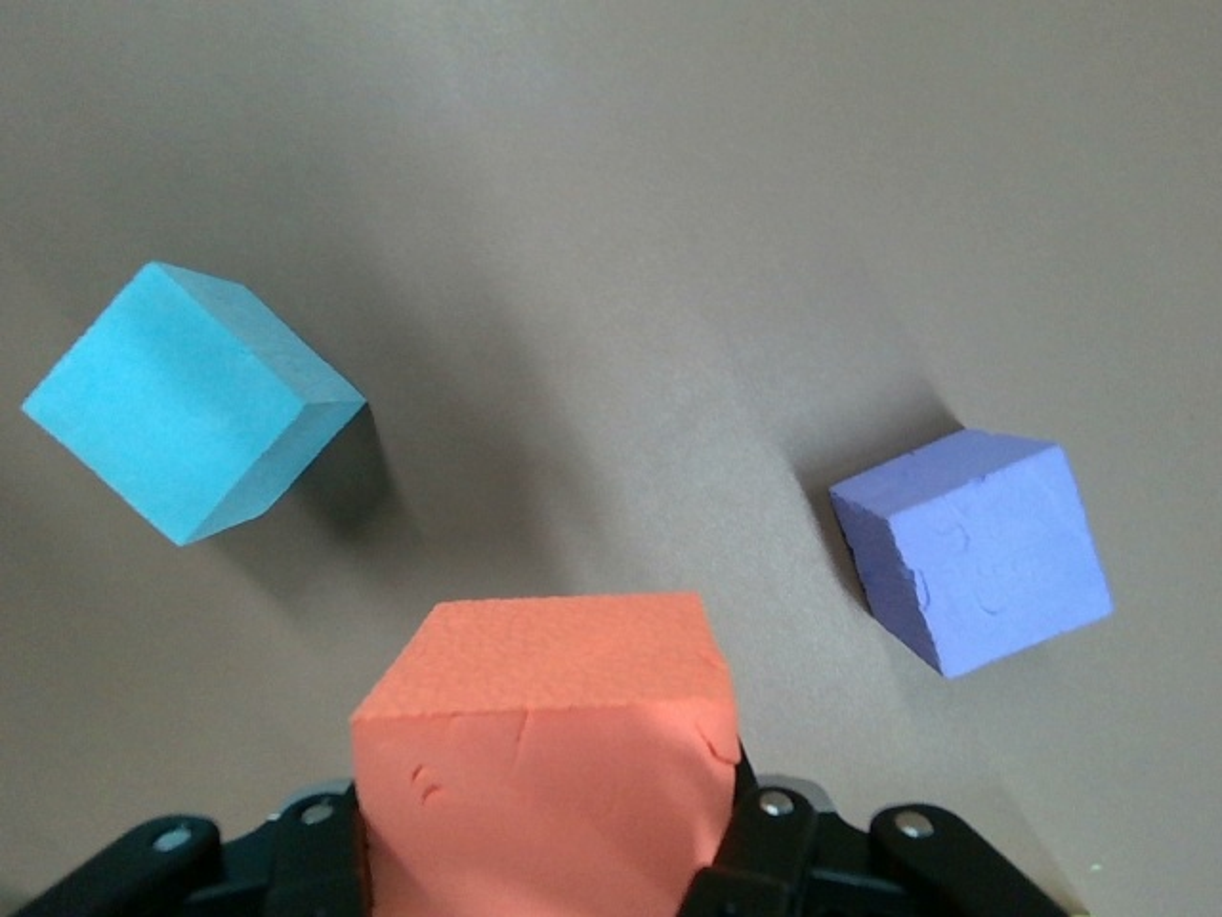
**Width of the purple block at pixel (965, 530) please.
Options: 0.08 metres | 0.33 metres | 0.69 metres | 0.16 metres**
0.08 metres

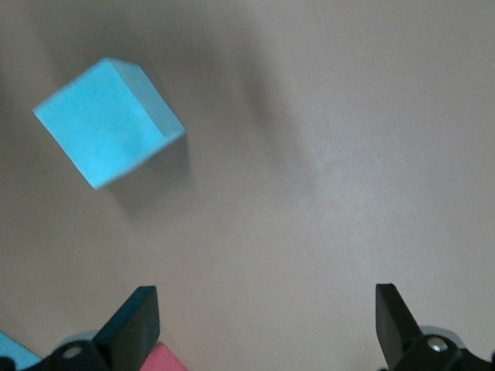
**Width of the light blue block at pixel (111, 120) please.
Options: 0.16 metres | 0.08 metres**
0.08 metres

